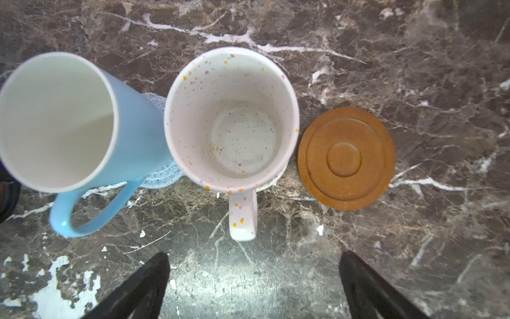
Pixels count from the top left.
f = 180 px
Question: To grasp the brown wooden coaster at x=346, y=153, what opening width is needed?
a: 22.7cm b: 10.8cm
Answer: b

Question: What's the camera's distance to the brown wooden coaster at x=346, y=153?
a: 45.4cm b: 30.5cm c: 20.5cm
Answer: c

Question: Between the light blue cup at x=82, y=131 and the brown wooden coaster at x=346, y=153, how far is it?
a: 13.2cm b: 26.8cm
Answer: b

